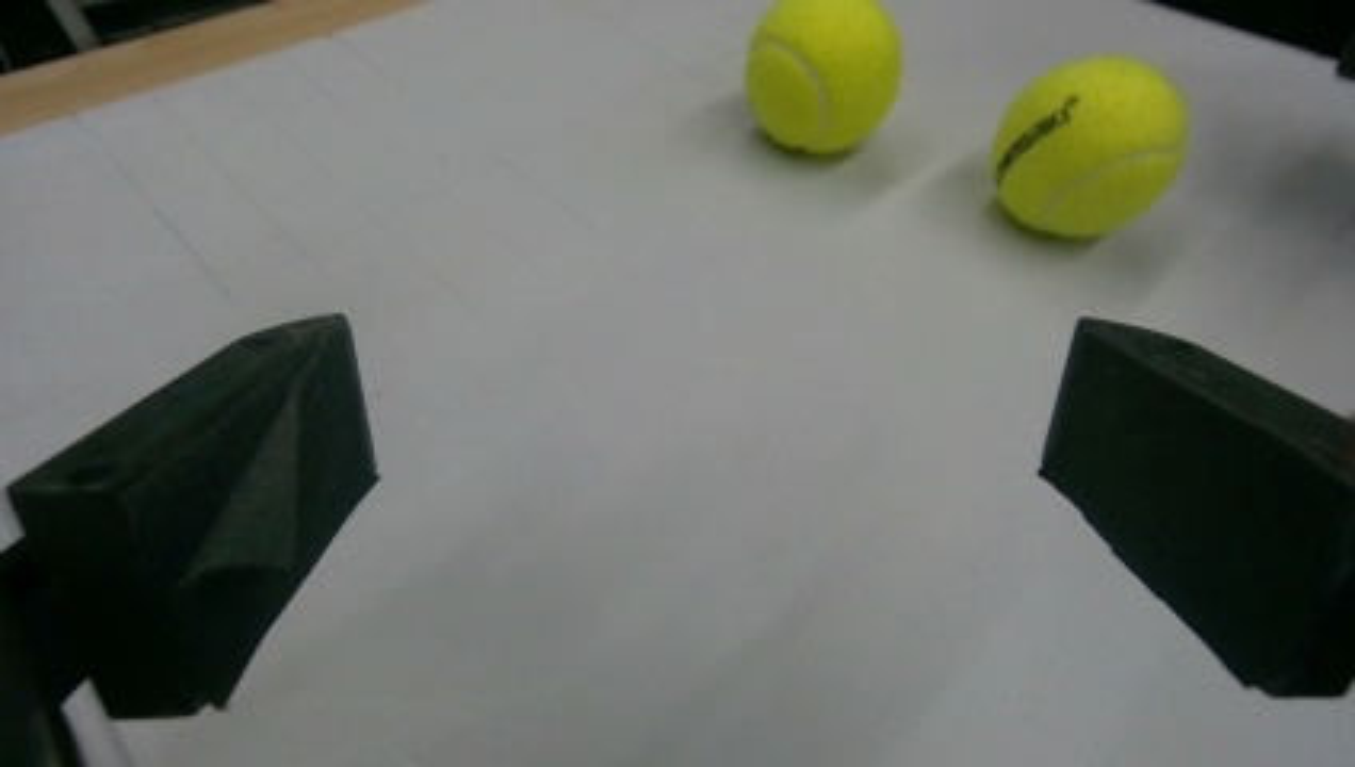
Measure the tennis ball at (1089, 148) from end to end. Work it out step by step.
True span ≈ 6.3 cm
Endpoints: (1089, 59), (1089, 234)
Span in pixels = 234 − 59 = 175 px
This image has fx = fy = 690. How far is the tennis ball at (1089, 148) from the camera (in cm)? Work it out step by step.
Distance = focal length × true span / span in pixels = 690 × 6.3 / 175 = 24.8 cm
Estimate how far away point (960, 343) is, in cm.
24.7
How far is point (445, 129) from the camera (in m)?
0.312
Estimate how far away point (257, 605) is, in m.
0.067
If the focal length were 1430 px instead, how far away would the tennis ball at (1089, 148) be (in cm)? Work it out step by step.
Distance = focal length × true span / span in pixels = 1430 × 6.3 / 175 = 51.5 cm
